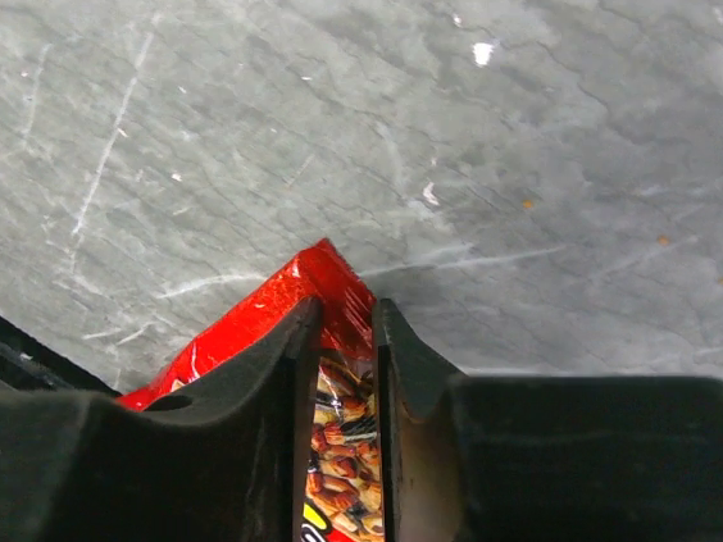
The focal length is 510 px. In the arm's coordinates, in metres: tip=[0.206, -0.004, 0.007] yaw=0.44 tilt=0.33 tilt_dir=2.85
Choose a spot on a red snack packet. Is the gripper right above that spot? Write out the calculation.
Red snack packet: at (344, 504)
Where the gripper would land: (355, 301)
Error right in the picture ≈ 0.005 m, after correcting for the viewing angle (in raw pixels, the point is left of the landing spot)
Error up in the picture ≈ -0.050 m
Picture right, in the arm's axes = (cos(yaw), sin(yaw)) = (cos(0.44), sin(0.44)) = (0.905, 0.426)
Picture up, in the arm's axes = (-sin(yaw), cos(yaw)) = (-0.426, 0.905)
Move = error right × picture right + error up × picture up = 0.005 × (0.905, 0.426) + (-0.050) × (-0.426, 0.905) = (0.026, -0.043) m
New position = tip + move = (0.206, -0.004) + (0.026, -0.043) = (0.232, -0.047) m
Distance to move = √(0.026² + (-0.043)²) = 0.050 m
Lined up (within 0.02 m)? 0.050 ≥ 0.02, so no
